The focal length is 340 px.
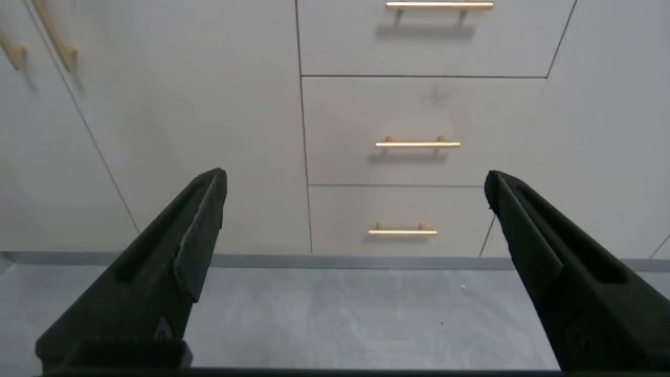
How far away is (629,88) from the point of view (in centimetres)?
58.8

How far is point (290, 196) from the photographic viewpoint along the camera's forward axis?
720 mm

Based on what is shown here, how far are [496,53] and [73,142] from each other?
0.775m

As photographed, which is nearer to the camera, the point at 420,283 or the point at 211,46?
the point at 211,46

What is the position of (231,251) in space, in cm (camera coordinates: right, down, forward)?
(-25.4, 15.8, 85.1)

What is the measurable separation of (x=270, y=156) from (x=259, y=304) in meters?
0.353

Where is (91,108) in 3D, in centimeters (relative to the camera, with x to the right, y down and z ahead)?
(-42.8, -14.2, 59.9)

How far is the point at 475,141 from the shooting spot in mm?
650

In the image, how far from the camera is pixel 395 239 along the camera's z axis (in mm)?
825

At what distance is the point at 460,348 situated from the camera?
28.52 inches

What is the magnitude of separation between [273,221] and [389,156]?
294 mm

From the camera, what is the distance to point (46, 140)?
642 millimetres

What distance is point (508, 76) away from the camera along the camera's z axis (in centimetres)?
57.3

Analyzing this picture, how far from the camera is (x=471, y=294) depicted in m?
0.789

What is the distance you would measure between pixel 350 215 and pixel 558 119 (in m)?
0.443

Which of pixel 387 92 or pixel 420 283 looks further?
pixel 420 283

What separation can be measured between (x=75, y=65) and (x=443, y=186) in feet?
2.295

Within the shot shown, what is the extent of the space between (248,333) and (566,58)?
78.8 cm

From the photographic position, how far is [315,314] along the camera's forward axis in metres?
0.756

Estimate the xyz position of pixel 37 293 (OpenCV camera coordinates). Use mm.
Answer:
(-725, 257, 829)
